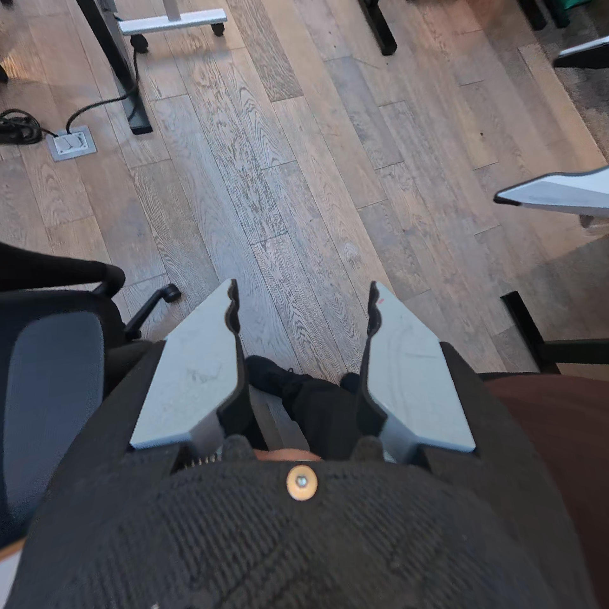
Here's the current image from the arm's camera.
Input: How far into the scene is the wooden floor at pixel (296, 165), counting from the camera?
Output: Roughly 44.3 inches.
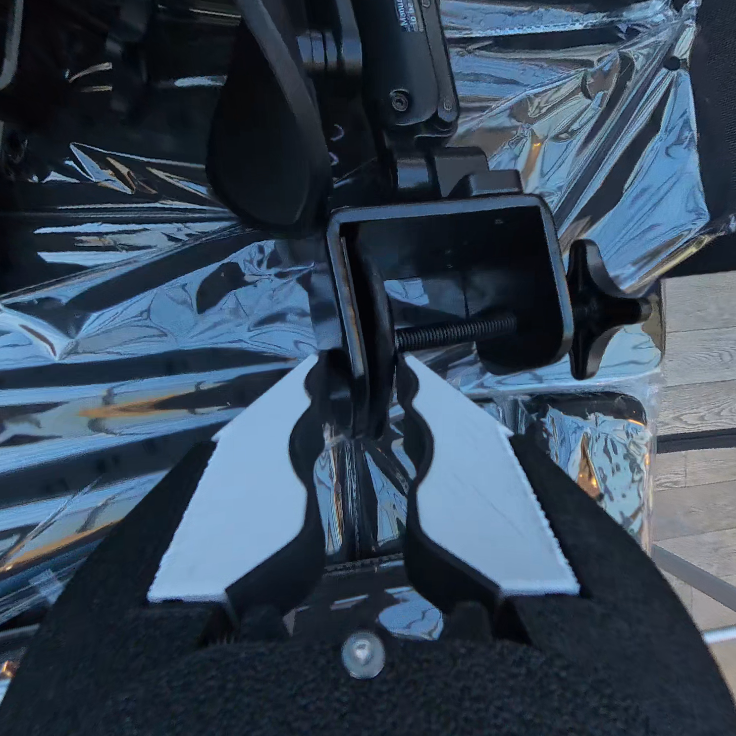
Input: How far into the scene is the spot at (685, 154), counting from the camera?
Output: Roughly 9.1 inches.
